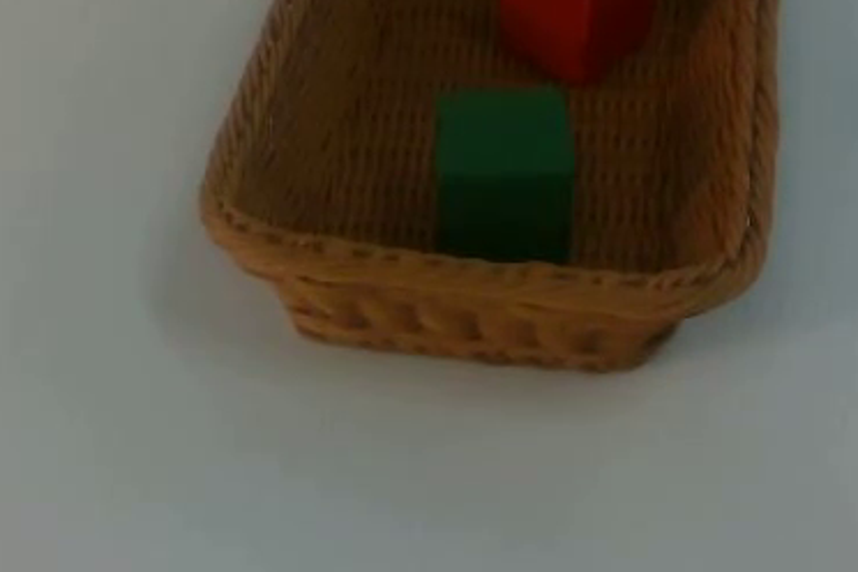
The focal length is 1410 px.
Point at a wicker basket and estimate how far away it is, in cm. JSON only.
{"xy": [319, 183], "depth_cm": 56.4}
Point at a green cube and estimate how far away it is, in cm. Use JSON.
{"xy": [503, 139], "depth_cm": 50.7}
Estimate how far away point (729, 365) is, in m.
0.52
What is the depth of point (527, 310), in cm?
46.6
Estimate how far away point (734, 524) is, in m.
0.48
